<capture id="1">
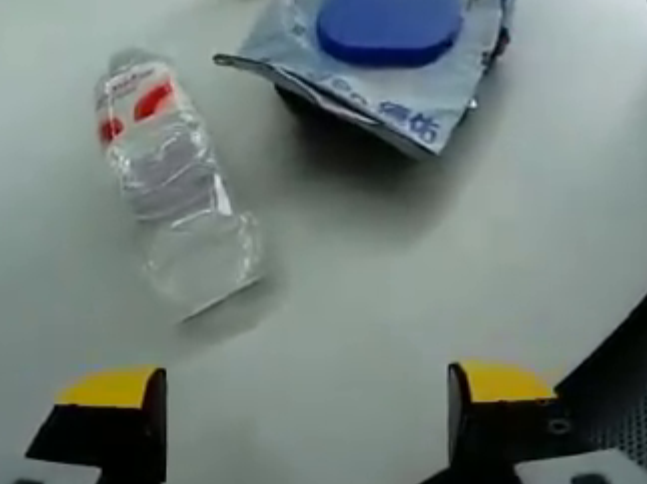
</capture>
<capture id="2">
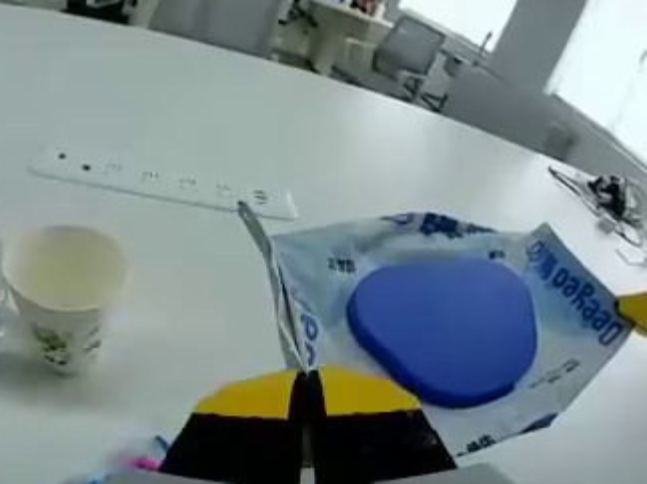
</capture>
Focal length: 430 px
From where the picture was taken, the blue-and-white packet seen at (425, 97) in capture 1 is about 7.1 in away.
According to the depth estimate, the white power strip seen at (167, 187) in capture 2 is 16.6 in from the camera.
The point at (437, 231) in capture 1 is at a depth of 7.3 in.
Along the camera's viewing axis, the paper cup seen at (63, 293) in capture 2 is 7.5 in out.
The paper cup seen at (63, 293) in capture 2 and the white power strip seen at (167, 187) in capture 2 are 9.8 in apart.
